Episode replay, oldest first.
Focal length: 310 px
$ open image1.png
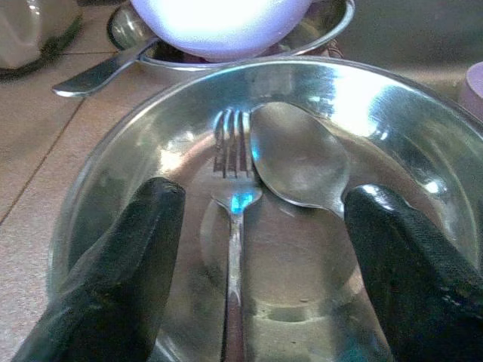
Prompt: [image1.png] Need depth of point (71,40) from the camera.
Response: 26.7 cm.

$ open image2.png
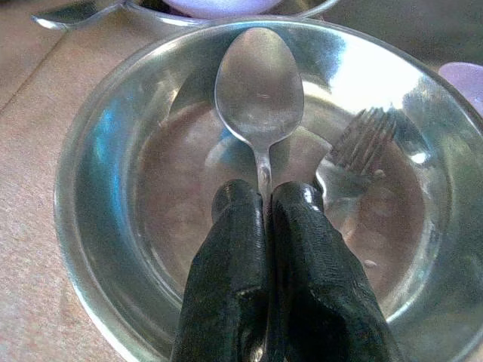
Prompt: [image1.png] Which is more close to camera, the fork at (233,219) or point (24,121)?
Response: The fork at (233,219).

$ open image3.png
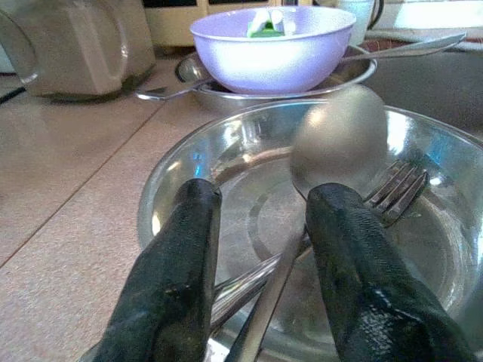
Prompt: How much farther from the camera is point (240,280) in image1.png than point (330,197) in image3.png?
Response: 2.6 cm.

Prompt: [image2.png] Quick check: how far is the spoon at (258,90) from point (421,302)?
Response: 10.9 cm.

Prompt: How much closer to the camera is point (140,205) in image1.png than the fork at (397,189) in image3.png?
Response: 7.6 cm.

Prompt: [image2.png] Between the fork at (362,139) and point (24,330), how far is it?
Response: 16.1 cm.

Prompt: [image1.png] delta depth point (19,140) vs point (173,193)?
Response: 9.6 cm.

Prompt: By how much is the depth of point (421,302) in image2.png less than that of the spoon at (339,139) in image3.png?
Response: 3.5 cm.

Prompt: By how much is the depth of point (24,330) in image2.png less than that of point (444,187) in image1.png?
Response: 2.7 cm.

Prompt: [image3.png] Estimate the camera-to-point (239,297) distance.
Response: 10.8 cm.

